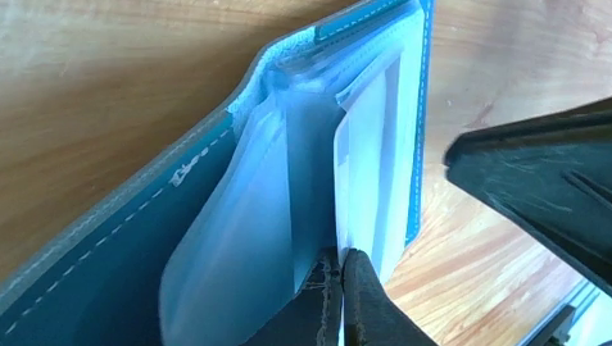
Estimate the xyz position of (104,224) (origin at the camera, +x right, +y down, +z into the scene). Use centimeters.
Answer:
(-3.7, 1.0, 10.5)

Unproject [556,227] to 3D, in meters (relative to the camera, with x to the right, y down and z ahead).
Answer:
(0.085, 0.018, 0.182)

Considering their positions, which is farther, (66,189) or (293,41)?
(293,41)

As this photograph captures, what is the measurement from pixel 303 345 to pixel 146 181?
48 mm

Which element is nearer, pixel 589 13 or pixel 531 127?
pixel 531 127

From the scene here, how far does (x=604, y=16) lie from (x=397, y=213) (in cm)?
25.3

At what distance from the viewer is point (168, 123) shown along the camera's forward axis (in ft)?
0.395

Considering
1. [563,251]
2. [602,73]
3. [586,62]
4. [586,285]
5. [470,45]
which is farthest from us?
[586,285]

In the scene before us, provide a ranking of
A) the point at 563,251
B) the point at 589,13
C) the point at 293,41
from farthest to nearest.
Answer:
the point at 589,13 → the point at 563,251 → the point at 293,41

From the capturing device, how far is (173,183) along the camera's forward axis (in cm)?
11.3

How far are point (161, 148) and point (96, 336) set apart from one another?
0.131ft

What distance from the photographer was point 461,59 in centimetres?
21.0

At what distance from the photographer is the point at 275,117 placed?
0.403 feet

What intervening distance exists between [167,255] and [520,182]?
11.5cm

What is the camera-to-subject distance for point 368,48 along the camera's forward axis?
0.452 ft

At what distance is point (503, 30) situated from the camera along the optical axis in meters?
0.230

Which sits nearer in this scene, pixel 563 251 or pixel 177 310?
pixel 177 310

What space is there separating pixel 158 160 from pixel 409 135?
3.26 inches

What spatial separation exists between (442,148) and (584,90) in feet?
0.632

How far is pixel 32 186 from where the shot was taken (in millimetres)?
102

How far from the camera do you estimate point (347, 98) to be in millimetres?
127

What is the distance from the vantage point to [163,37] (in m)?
0.113

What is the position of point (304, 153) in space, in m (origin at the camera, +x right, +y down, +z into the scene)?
(0.000, -0.004, 0.128)
